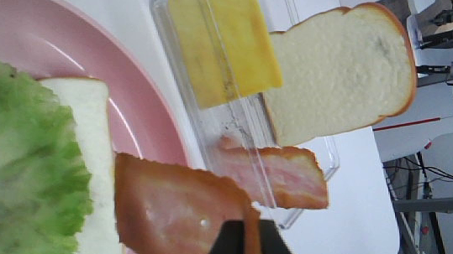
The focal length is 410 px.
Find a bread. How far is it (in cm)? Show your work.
Location: (346, 63)
Edges: (321, 13), (352, 129)
Apparent span = sqrt((352 - 321)**2 + (129 - 13)**2) = 120 px
Real span ~ 10.0 cm
Distance from the camera = focal length * real span / apparent span = 410 * 10.0 / 120 = 34.2 cm
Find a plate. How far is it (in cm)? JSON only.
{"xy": [33, 31], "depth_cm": 20.0}
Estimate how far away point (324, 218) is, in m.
0.47
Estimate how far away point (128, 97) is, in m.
0.23
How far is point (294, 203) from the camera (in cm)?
27.5
